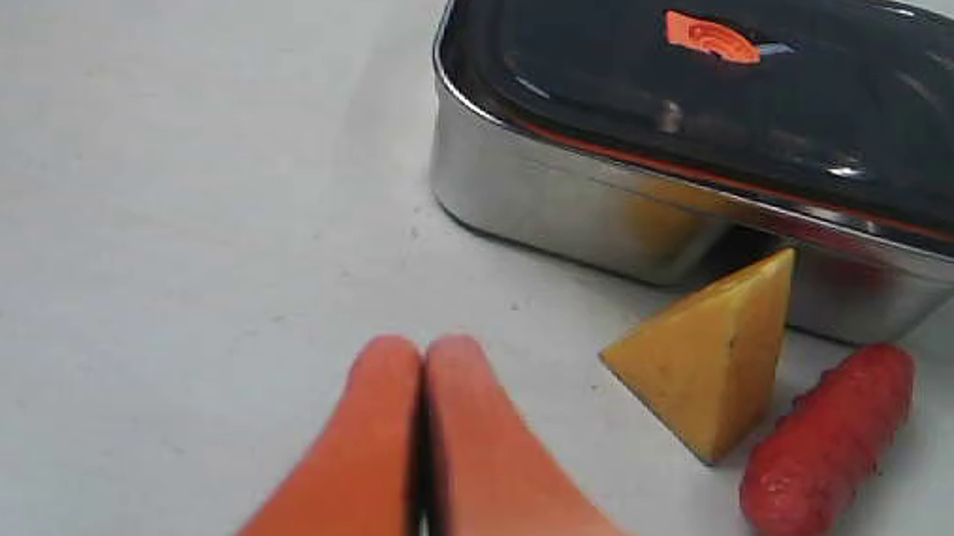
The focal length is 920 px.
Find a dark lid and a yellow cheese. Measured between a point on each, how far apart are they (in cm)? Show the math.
Dark lid: at (793, 91), depth ≈ 32.5 cm
Yellow cheese: at (700, 363), depth ≈ 29.3 cm
Gap in the image plane ≈ 9.8 cm
Depth gap = 32.5 - 29.3 = 3.2 cm
Total distance = sqrt(gap in the image plane^2 + depth gap^2) = sqrt(9.8^2 + 3.2^2) = 10.3 cm
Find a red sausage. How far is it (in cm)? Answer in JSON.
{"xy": [804, 472], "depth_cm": 26.9}
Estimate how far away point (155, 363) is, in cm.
28.8
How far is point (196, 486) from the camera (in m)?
0.262
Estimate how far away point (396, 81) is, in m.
0.422
